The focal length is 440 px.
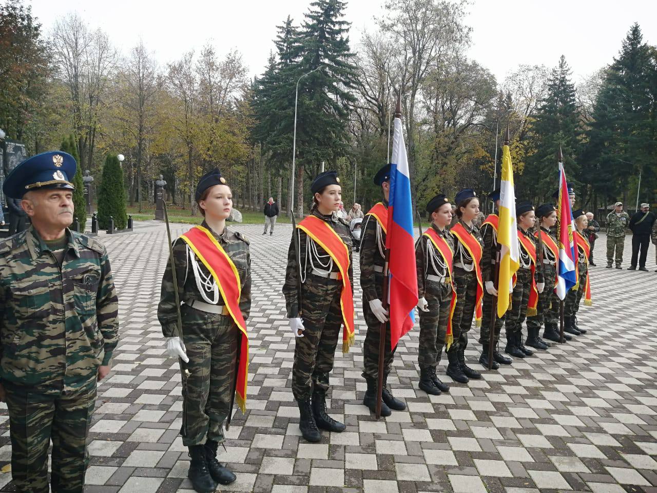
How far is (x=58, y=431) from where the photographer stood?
245cm

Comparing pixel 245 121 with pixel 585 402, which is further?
pixel 245 121

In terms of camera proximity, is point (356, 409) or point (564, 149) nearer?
point (356, 409)

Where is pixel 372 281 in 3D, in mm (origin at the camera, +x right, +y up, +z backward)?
(408, -327, -4113)

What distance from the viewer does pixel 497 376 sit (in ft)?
17.6

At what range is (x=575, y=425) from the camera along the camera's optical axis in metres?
4.12

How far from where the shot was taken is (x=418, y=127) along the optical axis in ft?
132

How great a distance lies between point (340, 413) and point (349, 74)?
1336 inches

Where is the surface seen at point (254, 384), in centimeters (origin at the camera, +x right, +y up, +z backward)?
(-80, -150, -480)

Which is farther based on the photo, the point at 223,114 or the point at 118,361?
the point at 223,114

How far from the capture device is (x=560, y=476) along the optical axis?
3.30 meters

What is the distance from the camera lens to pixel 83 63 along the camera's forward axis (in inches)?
1501

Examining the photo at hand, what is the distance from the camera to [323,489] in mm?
3043

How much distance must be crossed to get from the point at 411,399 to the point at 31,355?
3.48 meters

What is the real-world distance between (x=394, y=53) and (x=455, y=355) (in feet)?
106

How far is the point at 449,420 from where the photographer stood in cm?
414

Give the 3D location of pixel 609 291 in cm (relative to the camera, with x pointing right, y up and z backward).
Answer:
(732, -117, -1152)

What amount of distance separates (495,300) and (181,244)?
4.06 m

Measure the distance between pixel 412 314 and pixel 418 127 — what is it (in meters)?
38.0

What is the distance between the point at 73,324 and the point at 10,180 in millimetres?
852

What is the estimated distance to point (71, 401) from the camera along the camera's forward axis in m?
2.44

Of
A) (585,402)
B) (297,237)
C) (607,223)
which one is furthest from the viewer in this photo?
(607,223)

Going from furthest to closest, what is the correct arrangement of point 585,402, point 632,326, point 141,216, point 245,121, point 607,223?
1. point 245,121
2. point 141,216
3. point 607,223
4. point 632,326
5. point 585,402
